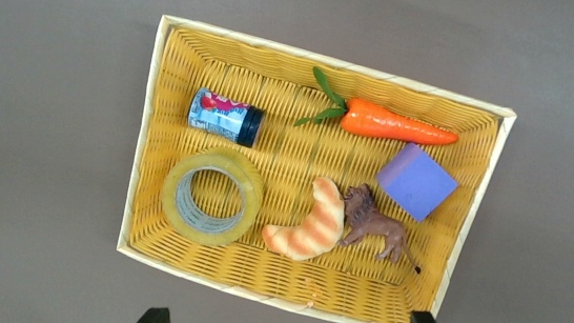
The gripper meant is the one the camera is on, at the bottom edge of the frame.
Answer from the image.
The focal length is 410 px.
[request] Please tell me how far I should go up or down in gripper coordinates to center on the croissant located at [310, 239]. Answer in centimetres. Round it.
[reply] Move 6 centimetres down.
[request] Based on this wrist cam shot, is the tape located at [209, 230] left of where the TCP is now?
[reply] Yes
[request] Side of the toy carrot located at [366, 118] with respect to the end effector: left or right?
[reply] From what I can see, right.
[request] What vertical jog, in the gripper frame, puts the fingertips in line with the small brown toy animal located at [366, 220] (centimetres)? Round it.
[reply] It's 4 centimetres down in the gripper's frame.
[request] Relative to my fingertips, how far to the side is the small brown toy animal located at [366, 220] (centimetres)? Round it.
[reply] Around 7 centimetres to the right.
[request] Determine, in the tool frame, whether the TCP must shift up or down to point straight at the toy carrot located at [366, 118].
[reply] It's up.
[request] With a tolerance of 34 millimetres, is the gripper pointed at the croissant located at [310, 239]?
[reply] No
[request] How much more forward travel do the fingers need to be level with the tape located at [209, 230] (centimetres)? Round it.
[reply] The tape located at [209, 230] is 32 centimetres ahead.
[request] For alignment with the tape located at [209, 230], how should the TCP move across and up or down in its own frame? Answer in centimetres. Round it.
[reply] The gripper should go 12 centimetres to the left and 5 centimetres down.
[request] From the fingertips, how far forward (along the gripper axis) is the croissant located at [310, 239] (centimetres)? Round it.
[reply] Approx. 33 centimetres.
